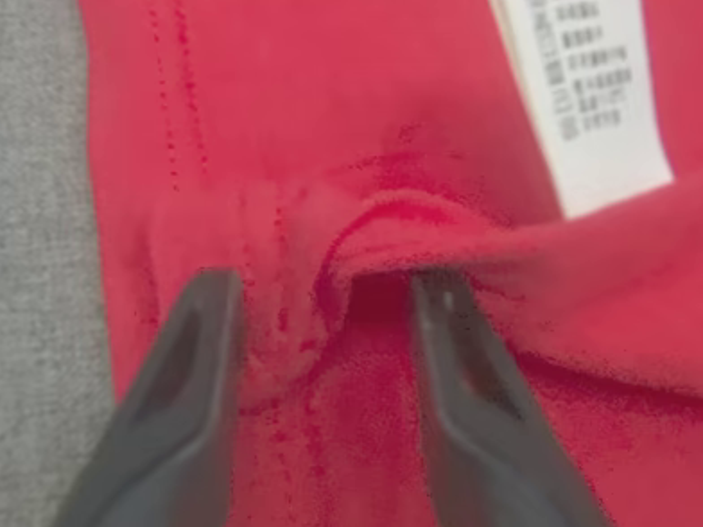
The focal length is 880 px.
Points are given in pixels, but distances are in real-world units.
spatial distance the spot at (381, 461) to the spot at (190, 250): 4 centimetres
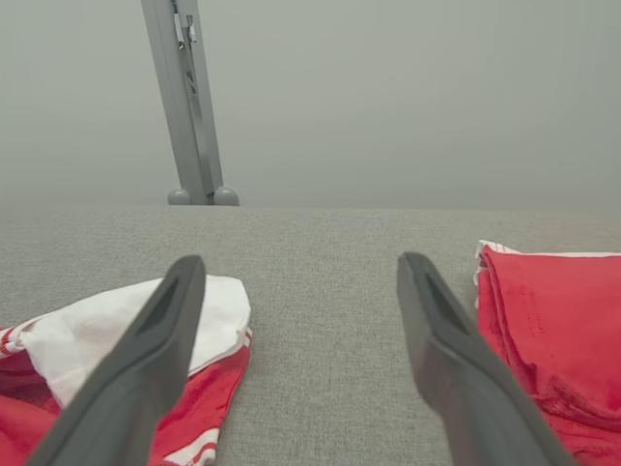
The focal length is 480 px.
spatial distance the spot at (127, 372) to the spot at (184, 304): 2 centimetres
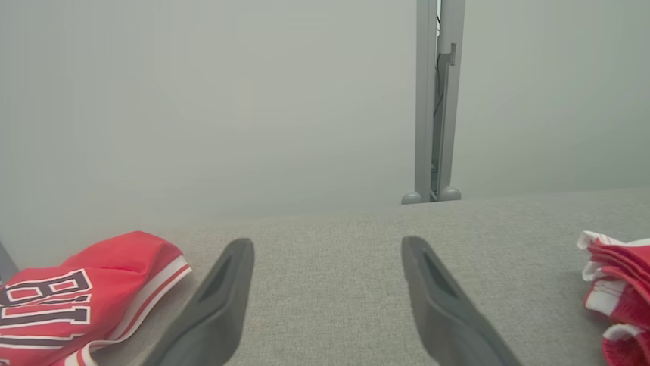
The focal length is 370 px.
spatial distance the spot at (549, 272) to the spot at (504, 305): 6 centimetres
